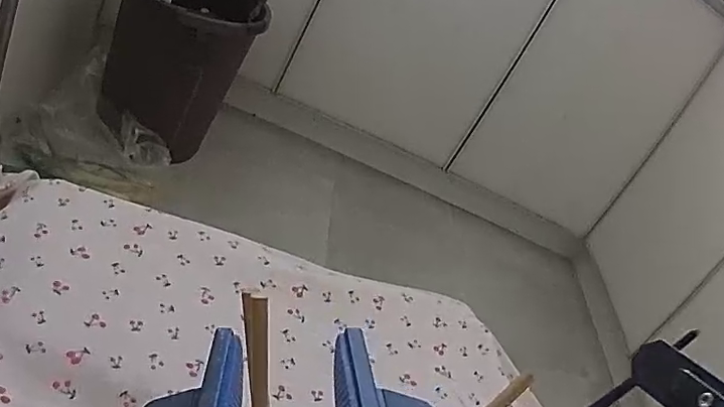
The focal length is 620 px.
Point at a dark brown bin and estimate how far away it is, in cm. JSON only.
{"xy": [177, 49], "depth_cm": 92.0}
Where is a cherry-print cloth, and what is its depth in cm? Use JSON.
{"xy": [20, 313], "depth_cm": 42.4}
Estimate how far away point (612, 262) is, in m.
1.232
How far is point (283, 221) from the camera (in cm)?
109.7
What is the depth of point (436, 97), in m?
1.226
